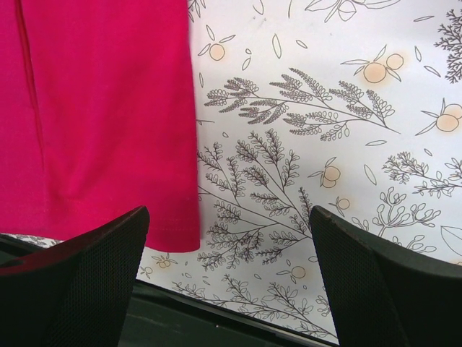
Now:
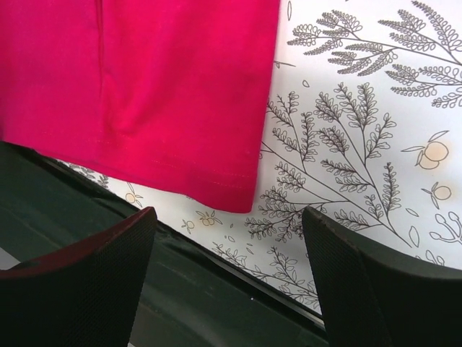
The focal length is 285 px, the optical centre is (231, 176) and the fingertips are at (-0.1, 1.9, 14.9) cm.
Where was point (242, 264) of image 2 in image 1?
[202, 296]
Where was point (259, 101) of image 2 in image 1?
[190, 153]
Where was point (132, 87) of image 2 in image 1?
[74, 156]
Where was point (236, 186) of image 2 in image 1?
[182, 228]
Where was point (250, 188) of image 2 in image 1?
[195, 227]
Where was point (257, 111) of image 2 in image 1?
[189, 162]
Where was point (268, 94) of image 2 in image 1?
[197, 146]
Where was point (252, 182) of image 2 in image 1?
[196, 222]
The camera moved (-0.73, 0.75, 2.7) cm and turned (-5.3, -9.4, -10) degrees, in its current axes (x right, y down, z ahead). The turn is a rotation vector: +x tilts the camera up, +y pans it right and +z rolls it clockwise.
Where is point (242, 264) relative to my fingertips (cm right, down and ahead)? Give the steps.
Match in image 1: (202, 296)
Lens distortion: small, but the shift is too small to rely on once the turn is undone
Estimated depth: about 18.8 cm
Right of the camera = (x - centre x) * depth / focal length = (242 - 231) * 18.8 / 285 = 0.7 cm
Down from the camera = (y - centre y) * depth / focal length = (264 - 176) * 18.8 / 285 = 5.8 cm
From the fingertips = (right, down, depth) - fingertips = (0.7, 5.8, 18.8) - (-0.1, 1.9, 14.9) = (0.8, 3.9, 3.9) cm
Between the fingers? no
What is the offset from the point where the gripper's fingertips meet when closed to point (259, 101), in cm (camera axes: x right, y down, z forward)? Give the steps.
Match in image 1: (190, 153)
Lens distortion: small
With the camera's turn undone = (190, 153) rotated by (5.3, 9.4, 10) degrees = (244, 124)
Parallax in y = 124 - 101 = 23 px
Pixels from centre = 124 - 176 = -52 px
Depth = (focal length * move down - pixels from centre * move ahead) / parallax = (285 * 0.75 - (-52) * 2.7) / 23 = (213.75 - (-140.4)) / 23 = 354.15 / 23 = 15.4 cm
Right of the camera = (x - centre x) * depth / focal length = (259 - 231) * 15.4 / 285 = 1.5 cm
Down from the camera = (y - centre y) * depth / focal length = (101 - 176) * 15.4 / 285 = -4.1 cm
From the fingertips = (right, down, depth) - fingertips = (1.5, -4.1, 15.4) - (-0.1, 1.9, 14.9) = (1.6, -6.0, 0.5) cm
Between the fingers? no
